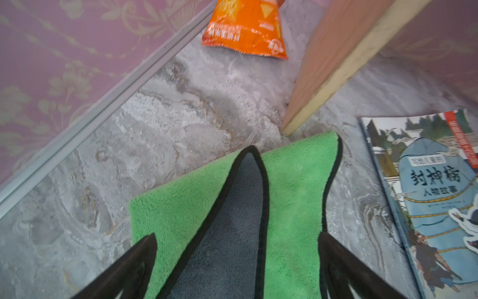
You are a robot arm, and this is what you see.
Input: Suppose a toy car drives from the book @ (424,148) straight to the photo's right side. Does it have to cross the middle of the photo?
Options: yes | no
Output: no
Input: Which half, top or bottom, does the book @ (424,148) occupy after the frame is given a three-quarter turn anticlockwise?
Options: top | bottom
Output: bottom
